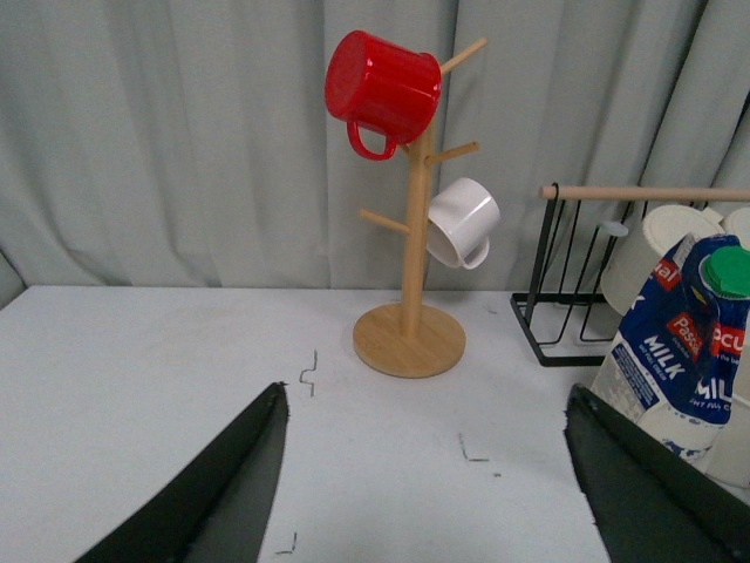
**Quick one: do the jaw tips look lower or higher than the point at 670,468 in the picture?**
Higher

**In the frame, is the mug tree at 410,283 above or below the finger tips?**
Above

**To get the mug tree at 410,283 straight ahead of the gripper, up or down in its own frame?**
Down

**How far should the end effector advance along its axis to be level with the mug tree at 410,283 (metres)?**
Roughly 0.342 metres

